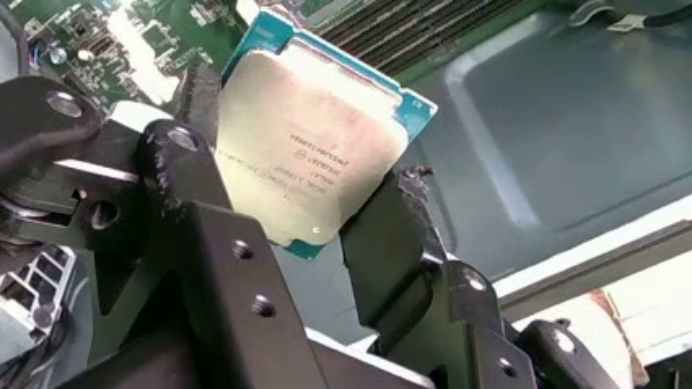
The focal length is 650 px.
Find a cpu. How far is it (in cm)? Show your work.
Pixel: (311, 148)
Endpoints: (220, 95), (378, 186)
Size in the image = √((378 - 220)² + (186 - 95)²) = 182 px
Actual size ≈ 4.2 cm
Distance from the camera = focal length · actual size / size in the image = 650 · 4.2 / 182 = 15.0 cm
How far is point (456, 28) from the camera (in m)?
0.30
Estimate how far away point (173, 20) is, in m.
0.30
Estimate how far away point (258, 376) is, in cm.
6.8
